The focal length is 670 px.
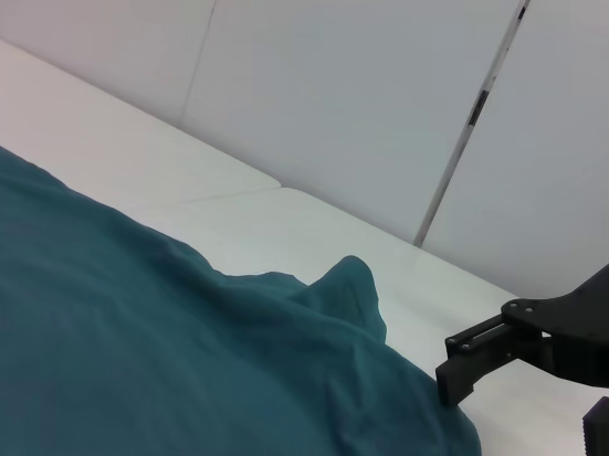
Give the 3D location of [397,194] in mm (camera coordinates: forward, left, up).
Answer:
(848, -117, 42)

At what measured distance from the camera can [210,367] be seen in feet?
1.324

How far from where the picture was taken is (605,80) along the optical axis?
28.86 inches

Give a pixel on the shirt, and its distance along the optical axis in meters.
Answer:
(136, 341), 0.404 meters

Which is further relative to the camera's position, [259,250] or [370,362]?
[259,250]

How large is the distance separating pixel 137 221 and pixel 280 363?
23.2 centimetres

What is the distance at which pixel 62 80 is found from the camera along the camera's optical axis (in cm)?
96.8

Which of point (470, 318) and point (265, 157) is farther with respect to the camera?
point (265, 157)

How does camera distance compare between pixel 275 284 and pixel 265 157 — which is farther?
pixel 265 157

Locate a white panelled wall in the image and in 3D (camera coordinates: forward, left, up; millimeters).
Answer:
(356, 65), at (848, -65, 205)

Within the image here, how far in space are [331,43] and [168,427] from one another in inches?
24.53

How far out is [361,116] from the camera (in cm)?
85.3

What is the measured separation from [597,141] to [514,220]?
12.5 centimetres

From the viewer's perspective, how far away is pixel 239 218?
695 mm

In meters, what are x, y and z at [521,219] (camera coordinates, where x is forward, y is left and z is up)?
(0.790, -0.254, 0.010)

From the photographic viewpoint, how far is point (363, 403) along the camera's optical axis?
0.415 meters

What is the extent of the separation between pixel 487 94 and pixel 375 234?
8.31 inches

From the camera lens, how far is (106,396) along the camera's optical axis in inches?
13.71

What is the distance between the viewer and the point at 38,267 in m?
0.444
